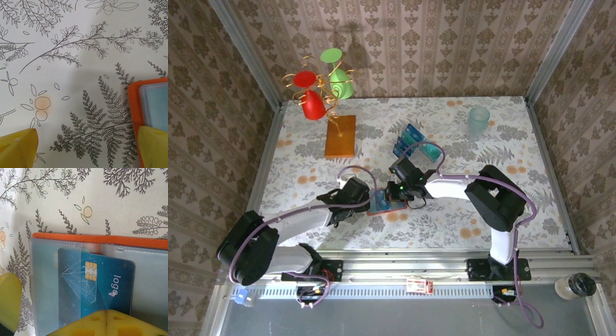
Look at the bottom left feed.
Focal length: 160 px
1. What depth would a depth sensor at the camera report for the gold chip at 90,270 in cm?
approx. 10.0 cm
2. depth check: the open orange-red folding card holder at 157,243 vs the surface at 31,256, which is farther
the surface at 31,256
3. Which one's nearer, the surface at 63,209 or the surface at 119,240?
the surface at 119,240
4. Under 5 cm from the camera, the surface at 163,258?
no
